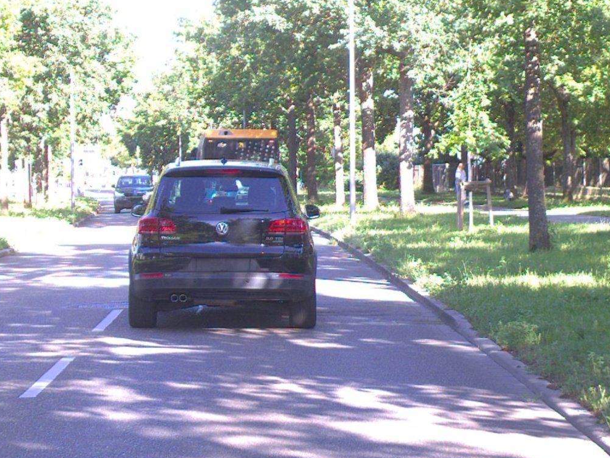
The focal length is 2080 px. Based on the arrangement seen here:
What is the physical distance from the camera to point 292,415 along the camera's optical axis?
13.1 m

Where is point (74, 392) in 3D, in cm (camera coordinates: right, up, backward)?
(-158, -112, -1430)

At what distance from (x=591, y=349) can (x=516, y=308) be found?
3.55 metres

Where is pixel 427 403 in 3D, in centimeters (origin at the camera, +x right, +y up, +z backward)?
(81, -115, -1390)

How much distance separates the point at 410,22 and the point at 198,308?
135 feet

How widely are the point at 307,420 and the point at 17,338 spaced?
707cm

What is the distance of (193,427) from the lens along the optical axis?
12.4 meters

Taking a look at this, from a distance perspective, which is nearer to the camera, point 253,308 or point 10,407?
point 10,407

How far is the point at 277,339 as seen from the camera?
19.0 meters

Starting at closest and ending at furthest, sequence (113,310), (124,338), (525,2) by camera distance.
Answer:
1. (124,338)
2. (113,310)
3. (525,2)

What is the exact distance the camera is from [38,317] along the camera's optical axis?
22.0 m

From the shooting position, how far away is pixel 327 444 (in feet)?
38.8

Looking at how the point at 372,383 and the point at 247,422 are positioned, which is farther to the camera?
the point at 372,383

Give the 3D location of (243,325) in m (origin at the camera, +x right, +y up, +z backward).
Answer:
(-0.62, -0.95, -20.76)

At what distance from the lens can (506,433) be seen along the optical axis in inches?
485

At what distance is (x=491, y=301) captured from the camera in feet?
70.4

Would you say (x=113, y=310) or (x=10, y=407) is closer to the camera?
(x=10, y=407)

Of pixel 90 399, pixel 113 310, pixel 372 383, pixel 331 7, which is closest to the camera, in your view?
pixel 90 399

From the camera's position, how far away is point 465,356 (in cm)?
1741

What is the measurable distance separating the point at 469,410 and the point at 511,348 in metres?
4.42

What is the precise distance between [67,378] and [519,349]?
13.8 feet

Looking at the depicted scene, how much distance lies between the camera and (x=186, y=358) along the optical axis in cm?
1703

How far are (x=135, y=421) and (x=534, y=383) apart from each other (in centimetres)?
375
